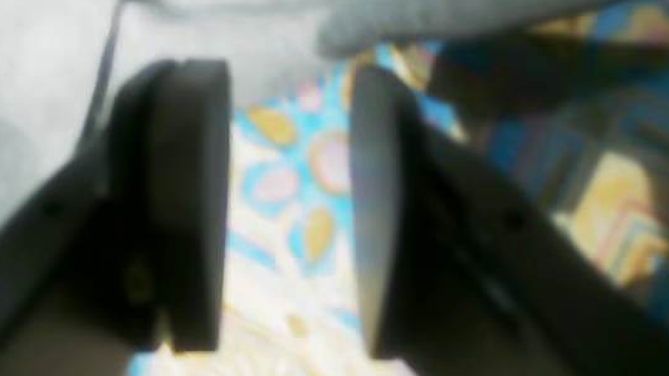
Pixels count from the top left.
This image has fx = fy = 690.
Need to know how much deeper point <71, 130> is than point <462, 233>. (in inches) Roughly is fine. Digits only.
6
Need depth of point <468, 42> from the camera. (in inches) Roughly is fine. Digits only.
6
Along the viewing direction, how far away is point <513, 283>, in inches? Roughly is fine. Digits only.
3
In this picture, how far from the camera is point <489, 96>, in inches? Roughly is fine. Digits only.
6
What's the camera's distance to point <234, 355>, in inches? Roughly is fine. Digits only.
9
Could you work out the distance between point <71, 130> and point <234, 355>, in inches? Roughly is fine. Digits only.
4
